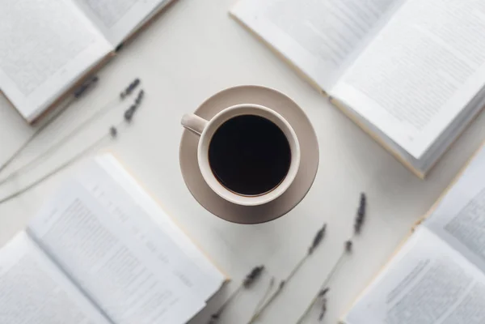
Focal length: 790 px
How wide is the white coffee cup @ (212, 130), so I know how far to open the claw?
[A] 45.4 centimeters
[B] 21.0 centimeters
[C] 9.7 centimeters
C
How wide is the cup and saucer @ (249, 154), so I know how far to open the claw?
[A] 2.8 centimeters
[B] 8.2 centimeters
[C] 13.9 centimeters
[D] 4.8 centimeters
C
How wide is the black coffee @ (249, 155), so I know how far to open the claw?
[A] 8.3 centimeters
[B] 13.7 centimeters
A
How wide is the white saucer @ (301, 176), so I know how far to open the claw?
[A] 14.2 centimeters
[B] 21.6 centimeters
A
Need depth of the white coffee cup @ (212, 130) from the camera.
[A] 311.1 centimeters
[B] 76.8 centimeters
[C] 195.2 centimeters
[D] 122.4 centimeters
B
